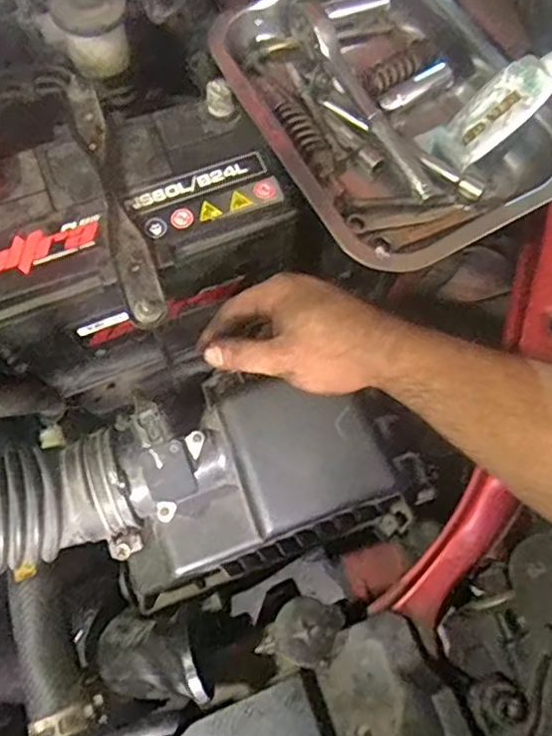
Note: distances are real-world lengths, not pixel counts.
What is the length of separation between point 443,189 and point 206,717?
1.311 ft

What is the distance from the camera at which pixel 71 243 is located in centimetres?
43.6

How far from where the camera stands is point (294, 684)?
1.469ft

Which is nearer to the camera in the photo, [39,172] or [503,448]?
[503,448]

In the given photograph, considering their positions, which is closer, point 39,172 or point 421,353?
point 421,353

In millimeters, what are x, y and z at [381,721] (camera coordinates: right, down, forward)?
(73, 243, 459)

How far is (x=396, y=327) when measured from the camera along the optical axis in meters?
0.396

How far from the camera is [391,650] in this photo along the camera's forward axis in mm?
464

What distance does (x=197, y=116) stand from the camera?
1.523 ft

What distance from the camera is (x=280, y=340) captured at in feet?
1.297

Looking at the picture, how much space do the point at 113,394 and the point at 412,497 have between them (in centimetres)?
29.8

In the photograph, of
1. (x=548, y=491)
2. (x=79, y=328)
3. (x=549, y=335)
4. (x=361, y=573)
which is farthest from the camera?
(x=361, y=573)

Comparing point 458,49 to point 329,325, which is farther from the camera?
point 458,49

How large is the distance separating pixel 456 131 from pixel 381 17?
0.134m

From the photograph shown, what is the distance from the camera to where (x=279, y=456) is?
1.342 ft

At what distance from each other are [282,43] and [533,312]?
0.287 m

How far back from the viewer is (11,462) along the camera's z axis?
0.428 meters

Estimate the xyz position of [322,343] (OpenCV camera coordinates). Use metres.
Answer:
(0.028, -0.015, 0.386)

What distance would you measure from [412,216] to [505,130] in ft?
0.293

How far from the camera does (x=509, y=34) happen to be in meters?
0.471

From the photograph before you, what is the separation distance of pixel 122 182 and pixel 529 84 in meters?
0.294

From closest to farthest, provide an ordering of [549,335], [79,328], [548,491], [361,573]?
1. [548,491]
2. [549,335]
3. [79,328]
4. [361,573]

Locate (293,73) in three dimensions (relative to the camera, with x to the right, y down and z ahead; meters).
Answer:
(0.013, -0.227, 0.472)
